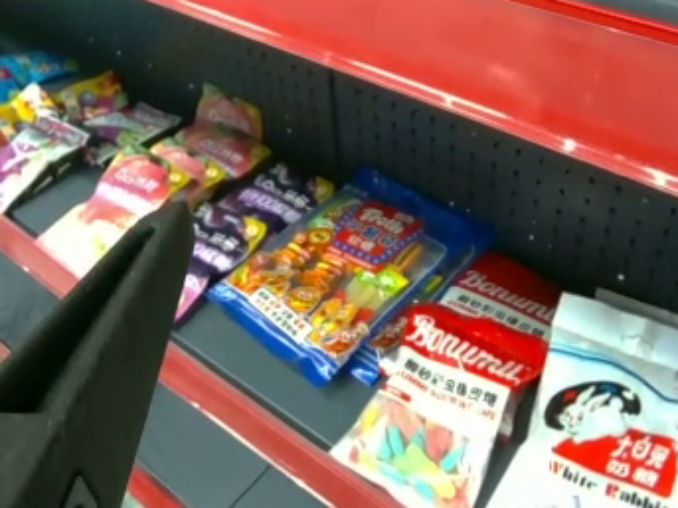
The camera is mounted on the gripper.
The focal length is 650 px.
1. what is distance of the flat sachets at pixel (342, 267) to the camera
Around 64.7 cm.
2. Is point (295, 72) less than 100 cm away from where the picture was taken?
Yes.
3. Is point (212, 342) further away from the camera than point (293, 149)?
No.
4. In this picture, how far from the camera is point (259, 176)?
Around 80.6 cm.
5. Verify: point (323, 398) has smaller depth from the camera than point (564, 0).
No.
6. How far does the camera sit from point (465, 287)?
Around 64.3 cm.
